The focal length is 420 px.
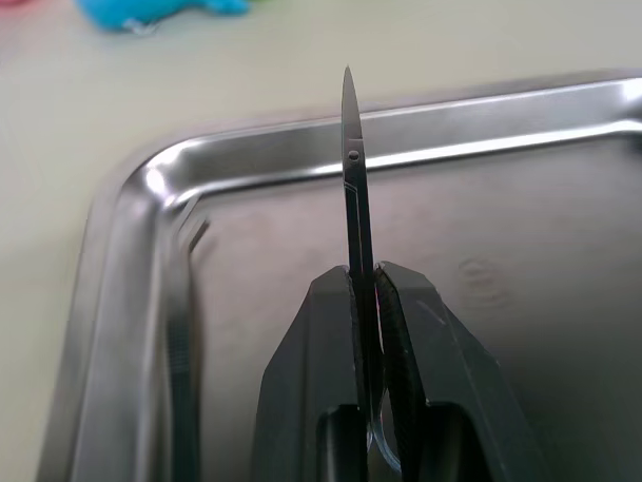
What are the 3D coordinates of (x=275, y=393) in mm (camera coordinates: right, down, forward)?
(-7, 22, 61)

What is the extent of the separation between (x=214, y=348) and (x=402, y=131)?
13.6cm

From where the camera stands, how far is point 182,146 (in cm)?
18.8

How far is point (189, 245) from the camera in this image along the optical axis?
18.4 cm

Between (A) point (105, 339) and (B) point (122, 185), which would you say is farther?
(B) point (122, 185)

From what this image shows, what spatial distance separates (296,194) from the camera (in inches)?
7.92

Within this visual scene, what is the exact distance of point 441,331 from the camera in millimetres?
69

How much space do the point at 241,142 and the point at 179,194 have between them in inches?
1.53

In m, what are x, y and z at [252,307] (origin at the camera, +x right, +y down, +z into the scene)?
(-0.027, 0.026, 0.164)

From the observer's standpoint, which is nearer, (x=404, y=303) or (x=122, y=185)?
(x=404, y=303)

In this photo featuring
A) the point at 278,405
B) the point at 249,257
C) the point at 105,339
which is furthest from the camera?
the point at 249,257

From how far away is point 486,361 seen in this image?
0.064m

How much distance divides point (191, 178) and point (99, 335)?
89 mm

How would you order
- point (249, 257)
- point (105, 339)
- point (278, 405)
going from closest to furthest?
1. point (278, 405)
2. point (105, 339)
3. point (249, 257)

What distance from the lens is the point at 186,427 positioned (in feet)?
0.436

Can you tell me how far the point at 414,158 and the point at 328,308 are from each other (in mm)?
160

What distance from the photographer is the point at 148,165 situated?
0.605 feet

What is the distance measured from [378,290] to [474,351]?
0.027 m

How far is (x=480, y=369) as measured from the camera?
0.207 ft

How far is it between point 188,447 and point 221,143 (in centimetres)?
12.6

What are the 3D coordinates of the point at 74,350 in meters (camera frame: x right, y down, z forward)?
(-0.077, 0.034, 0.130)

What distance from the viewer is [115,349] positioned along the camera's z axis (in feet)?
0.445
